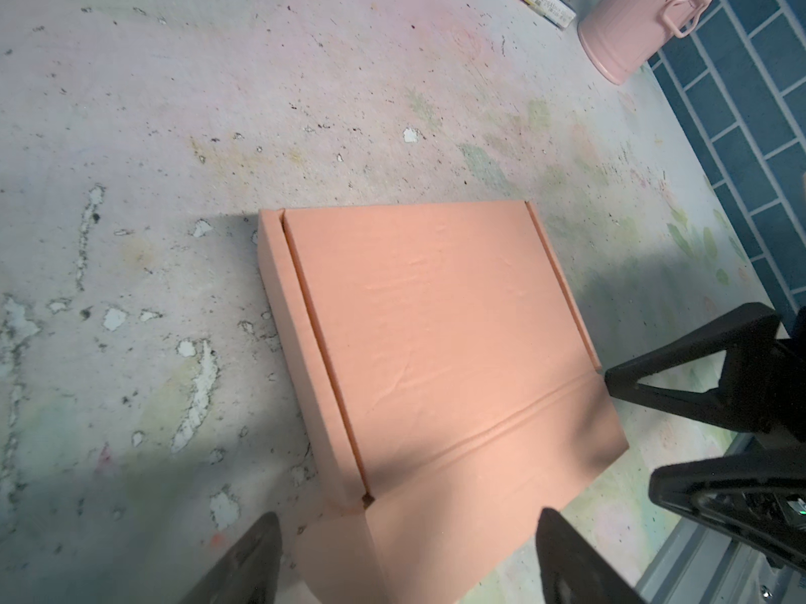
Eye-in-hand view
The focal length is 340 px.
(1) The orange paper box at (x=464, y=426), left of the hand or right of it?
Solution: right
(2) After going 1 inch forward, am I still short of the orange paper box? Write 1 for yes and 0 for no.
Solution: 1
